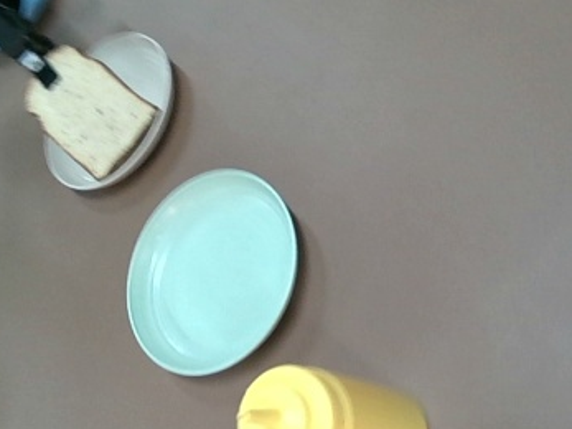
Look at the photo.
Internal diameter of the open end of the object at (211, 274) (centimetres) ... 19
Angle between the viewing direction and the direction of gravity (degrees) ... 38
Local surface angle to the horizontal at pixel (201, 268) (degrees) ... 2
